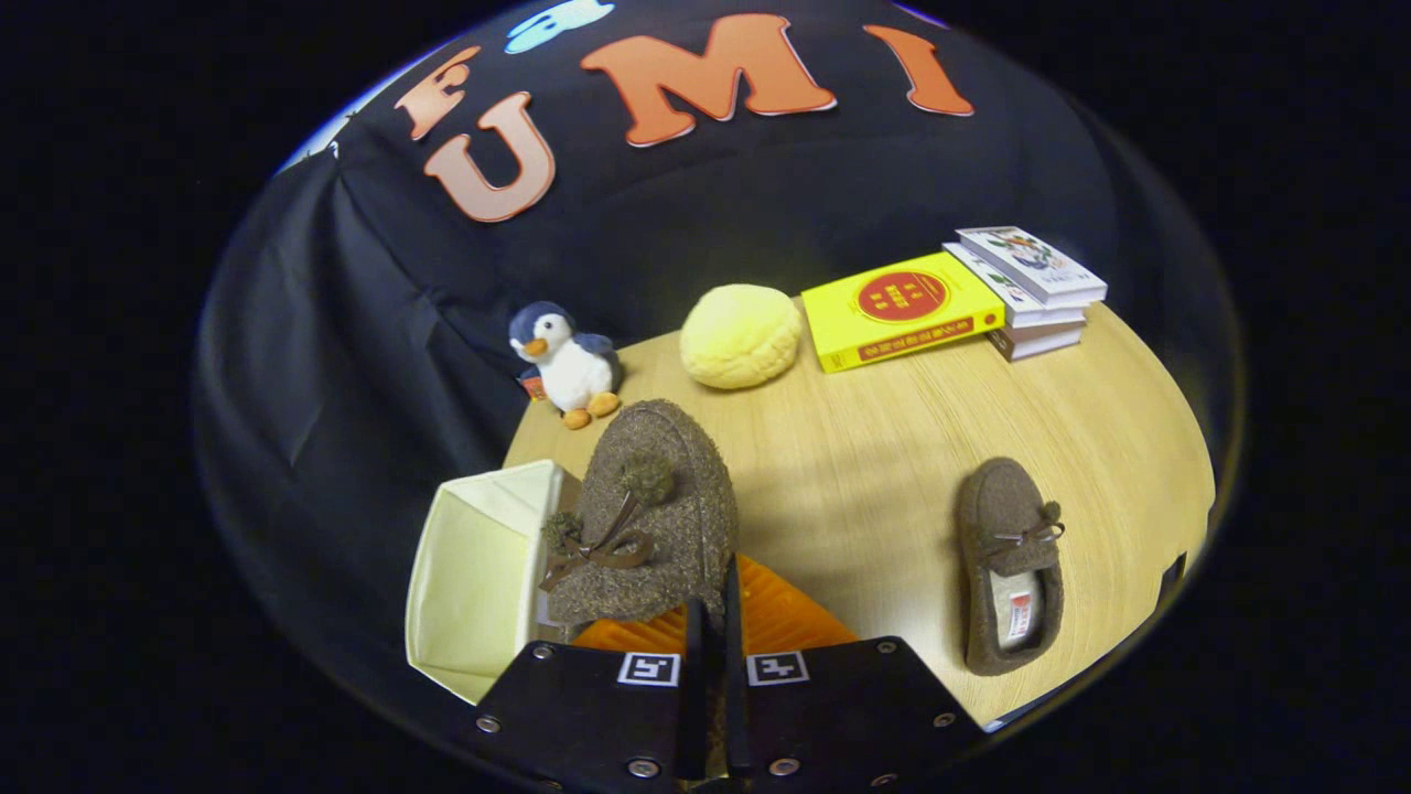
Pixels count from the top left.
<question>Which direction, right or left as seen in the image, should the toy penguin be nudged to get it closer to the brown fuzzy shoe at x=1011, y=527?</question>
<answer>right</answer>
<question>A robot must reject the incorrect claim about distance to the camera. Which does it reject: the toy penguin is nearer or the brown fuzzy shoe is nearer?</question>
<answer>the toy penguin is nearer</answer>
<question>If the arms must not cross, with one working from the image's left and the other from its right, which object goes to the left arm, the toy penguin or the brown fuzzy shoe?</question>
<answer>the toy penguin</answer>
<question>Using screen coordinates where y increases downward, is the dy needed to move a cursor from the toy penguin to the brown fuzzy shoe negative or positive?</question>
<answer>positive</answer>
